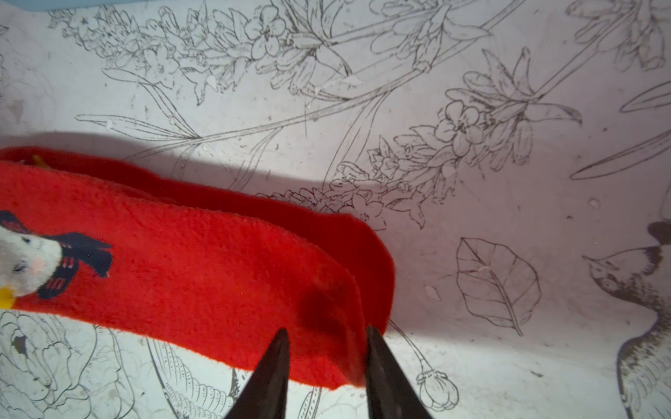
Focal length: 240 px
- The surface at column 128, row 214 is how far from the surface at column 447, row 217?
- Roughly 152 millimeters.
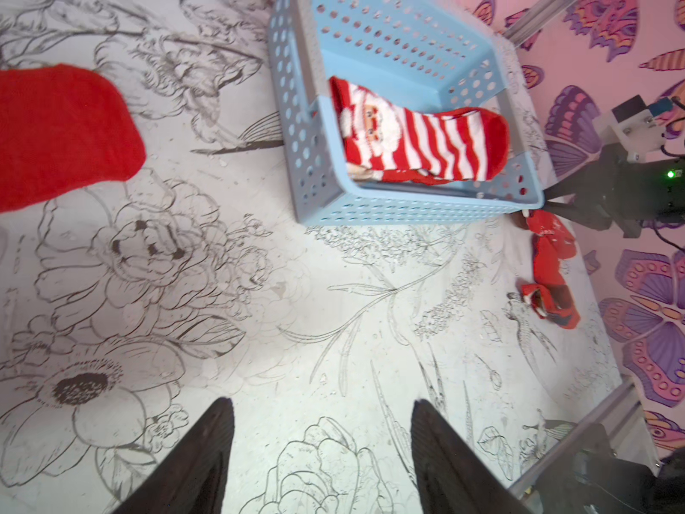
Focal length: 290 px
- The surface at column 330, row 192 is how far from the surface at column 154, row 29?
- Roughly 191 millimeters.
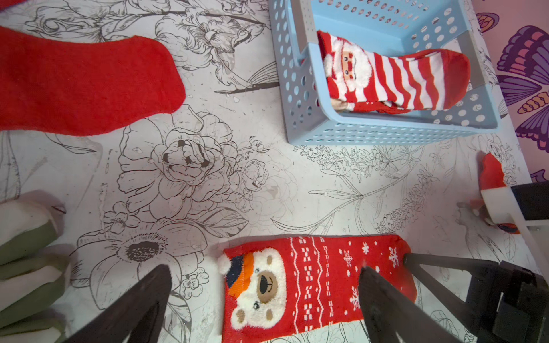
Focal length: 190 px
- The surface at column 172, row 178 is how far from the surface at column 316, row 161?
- Roughly 163 millimeters.
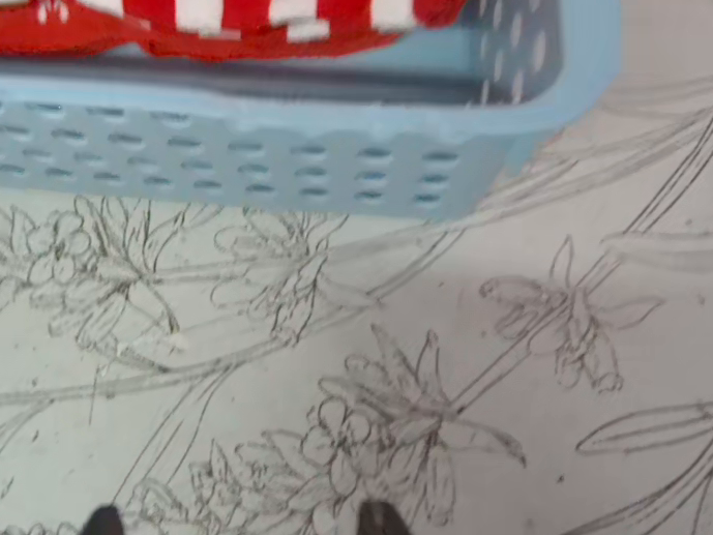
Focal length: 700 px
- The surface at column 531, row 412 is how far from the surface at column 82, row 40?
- Roughly 169 millimeters.
